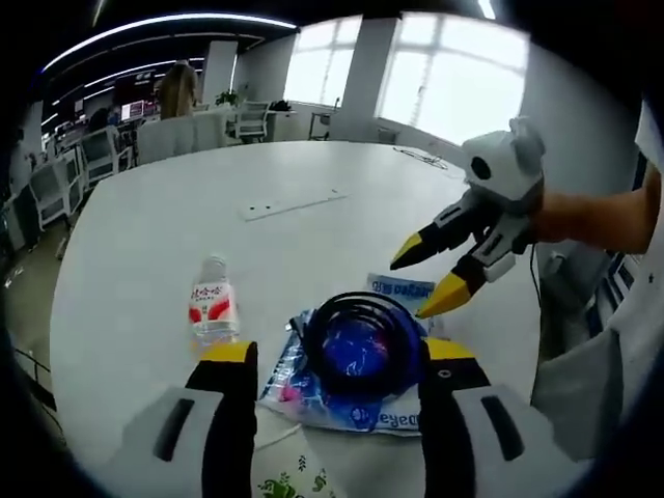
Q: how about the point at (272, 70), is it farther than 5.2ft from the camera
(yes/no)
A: Yes.
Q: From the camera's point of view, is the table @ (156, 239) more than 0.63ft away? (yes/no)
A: Yes.
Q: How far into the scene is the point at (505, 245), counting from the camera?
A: 0.5ft.
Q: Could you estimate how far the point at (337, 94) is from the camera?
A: 9.4ft.
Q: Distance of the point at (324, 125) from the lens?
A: 9.4ft.
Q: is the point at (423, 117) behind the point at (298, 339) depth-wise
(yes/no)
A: Yes.
